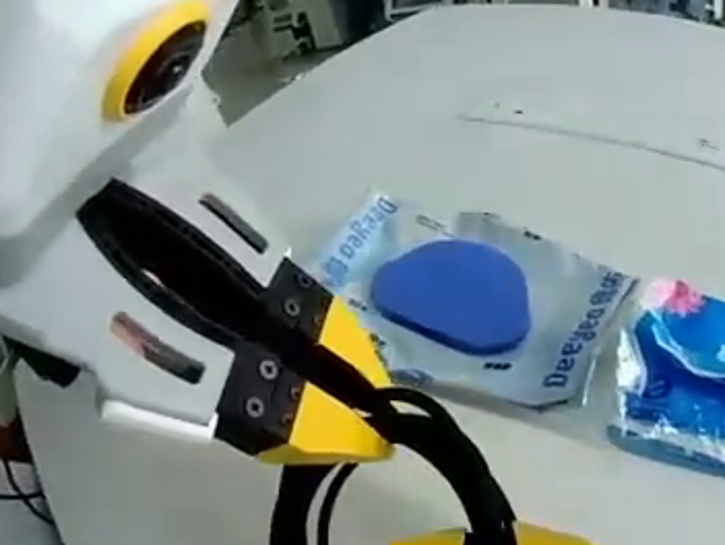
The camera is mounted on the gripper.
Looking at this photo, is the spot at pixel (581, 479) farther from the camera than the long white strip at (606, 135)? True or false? false
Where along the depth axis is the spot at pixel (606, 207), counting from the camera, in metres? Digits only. 0.293
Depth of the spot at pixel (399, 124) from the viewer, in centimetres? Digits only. 49.5
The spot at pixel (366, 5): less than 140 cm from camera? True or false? false
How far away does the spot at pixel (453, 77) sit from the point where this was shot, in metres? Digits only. 0.563
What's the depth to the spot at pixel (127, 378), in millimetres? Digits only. 91
